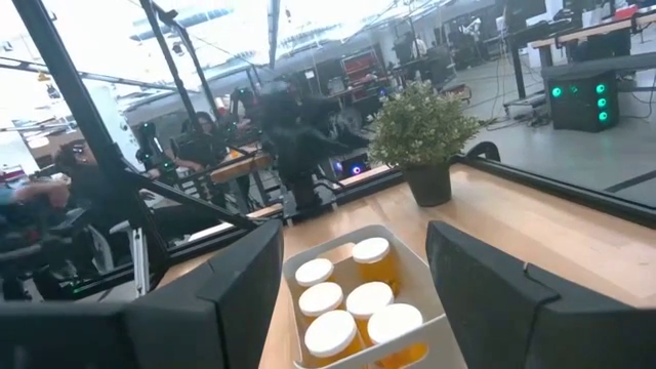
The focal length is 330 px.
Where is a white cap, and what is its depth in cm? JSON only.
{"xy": [331, 331], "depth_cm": 27.4}
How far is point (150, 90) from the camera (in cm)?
364.6
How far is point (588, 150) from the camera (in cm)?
265.2
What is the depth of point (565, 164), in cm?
255.1
